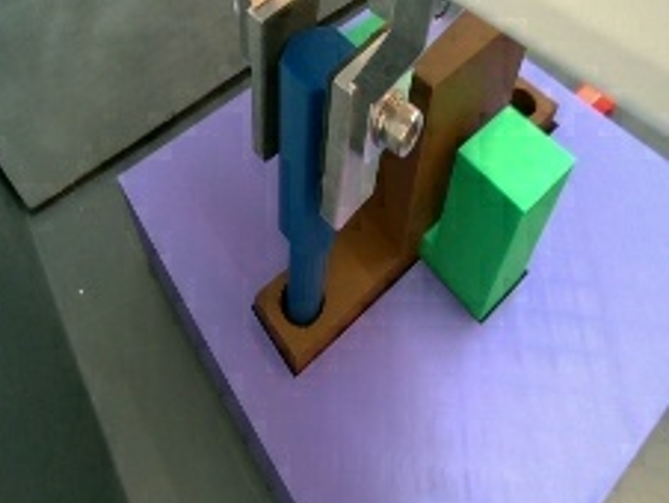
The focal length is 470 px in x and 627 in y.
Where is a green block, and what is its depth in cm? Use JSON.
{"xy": [507, 181], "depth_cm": 16.5}
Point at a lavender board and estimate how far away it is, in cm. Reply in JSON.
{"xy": [436, 468], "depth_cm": 17.3}
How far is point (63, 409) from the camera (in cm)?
22.6
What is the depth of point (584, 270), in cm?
20.9
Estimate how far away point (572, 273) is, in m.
0.209
